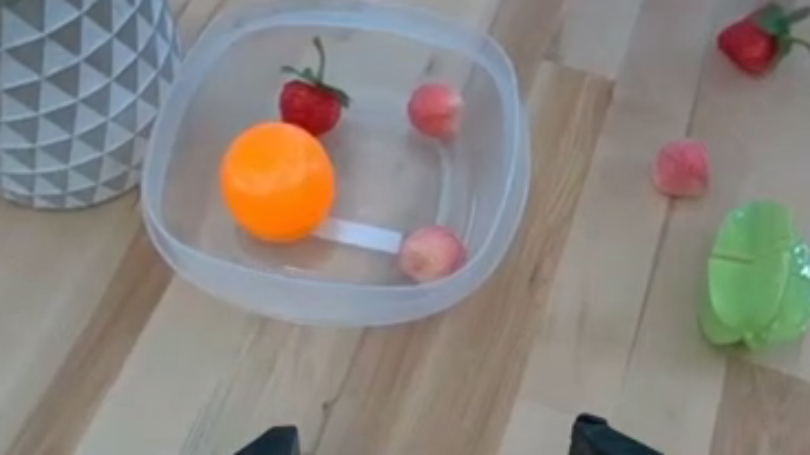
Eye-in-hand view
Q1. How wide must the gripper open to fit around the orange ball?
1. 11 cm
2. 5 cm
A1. 2. 5 cm

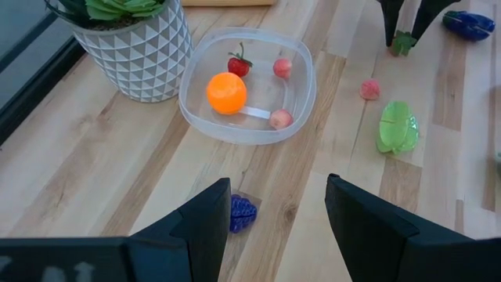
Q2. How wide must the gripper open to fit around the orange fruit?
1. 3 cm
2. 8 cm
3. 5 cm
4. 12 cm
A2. 3. 5 cm

